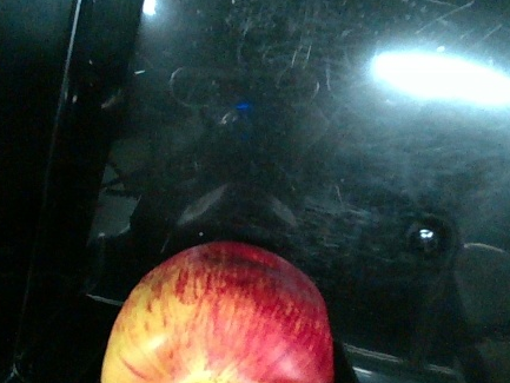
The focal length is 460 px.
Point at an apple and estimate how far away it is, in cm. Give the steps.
Location: (218, 382)
Endpoints: (104, 362), (332, 362)
Size in pixels = 332 - 104 = 228 px
Physical size ≈ 6.2 cm
Distance = focal length · physical size / size in pixels = 460 · 6.2 / 228 = 12.5 cm
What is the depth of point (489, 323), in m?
0.189
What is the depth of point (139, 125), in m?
0.170
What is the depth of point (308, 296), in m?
0.137
